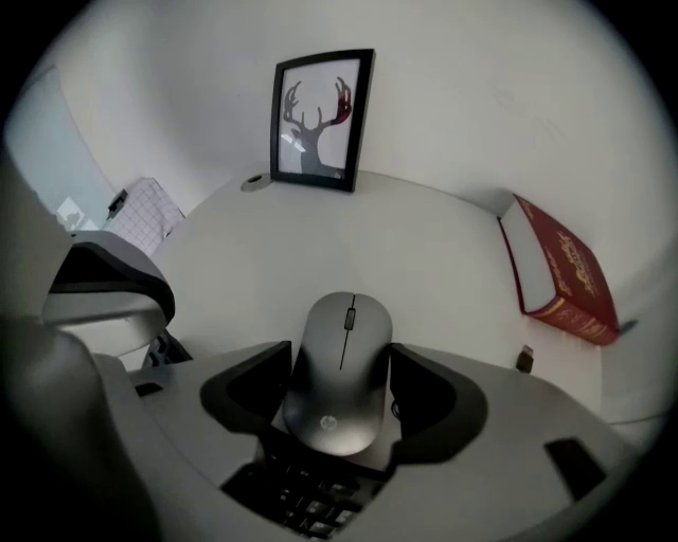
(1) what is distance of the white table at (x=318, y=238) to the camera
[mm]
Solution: Roughly 169 mm
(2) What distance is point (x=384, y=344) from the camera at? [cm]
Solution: Roughly 8.7 cm
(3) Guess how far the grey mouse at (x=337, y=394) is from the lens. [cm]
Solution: Roughly 7.1 cm
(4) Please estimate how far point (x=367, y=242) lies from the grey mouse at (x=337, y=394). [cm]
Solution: Roughly 13.5 cm
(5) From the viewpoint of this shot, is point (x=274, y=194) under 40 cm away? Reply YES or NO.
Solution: YES
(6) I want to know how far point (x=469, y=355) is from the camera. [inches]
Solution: Roughly 3.9 in
